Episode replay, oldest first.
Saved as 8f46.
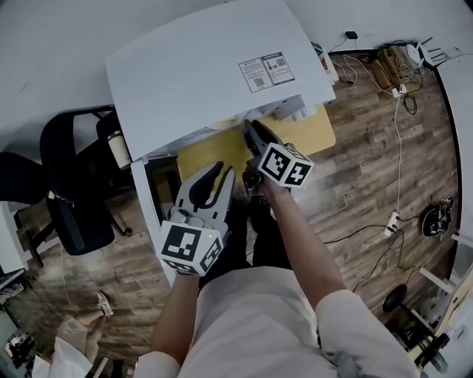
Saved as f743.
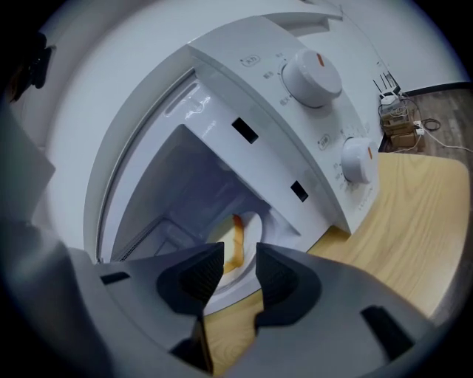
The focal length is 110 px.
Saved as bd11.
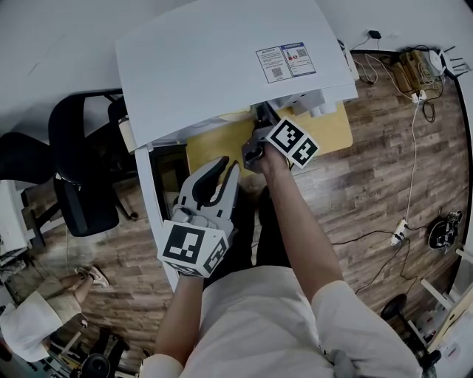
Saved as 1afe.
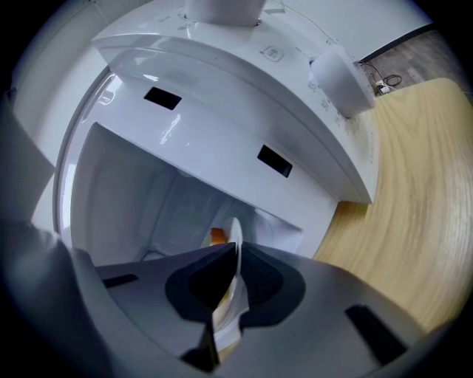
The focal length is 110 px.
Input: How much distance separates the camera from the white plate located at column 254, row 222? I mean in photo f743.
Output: 191 mm
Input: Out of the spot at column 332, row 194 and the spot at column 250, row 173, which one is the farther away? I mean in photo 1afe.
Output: the spot at column 332, row 194
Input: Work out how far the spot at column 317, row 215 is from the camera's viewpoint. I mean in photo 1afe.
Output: 79 mm
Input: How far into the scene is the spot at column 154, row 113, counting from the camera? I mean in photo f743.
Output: 72 mm
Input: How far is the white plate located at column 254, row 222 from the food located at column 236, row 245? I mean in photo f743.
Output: 53 mm
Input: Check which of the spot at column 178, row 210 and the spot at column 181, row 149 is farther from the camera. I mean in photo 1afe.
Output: the spot at column 178, row 210
